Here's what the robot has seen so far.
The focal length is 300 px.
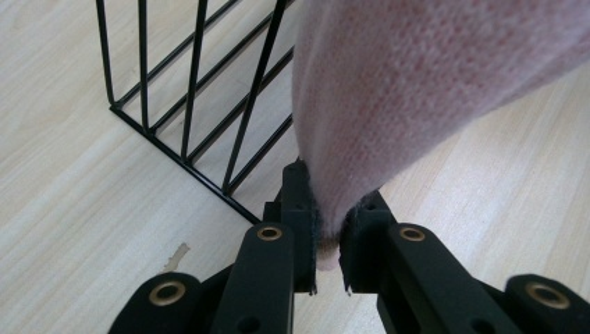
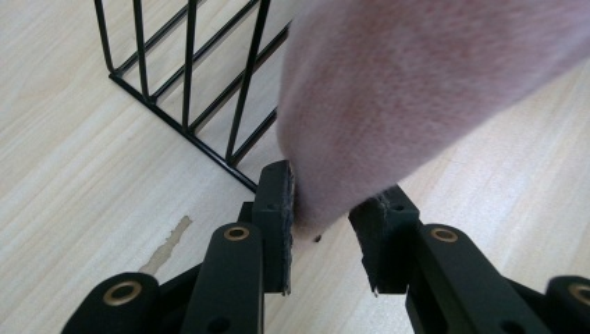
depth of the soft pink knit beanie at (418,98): 6.3 cm
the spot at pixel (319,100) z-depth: 8.3 cm
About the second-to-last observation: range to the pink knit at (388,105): 6.0 cm
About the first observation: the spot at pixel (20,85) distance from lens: 20.1 cm
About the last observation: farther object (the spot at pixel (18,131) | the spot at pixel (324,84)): the spot at pixel (18,131)
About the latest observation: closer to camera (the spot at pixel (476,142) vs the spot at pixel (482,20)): the spot at pixel (482,20)
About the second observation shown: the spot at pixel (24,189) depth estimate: 17.0 cm
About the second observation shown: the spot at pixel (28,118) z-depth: 18.2 cm
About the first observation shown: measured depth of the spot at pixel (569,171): 20.6 cm
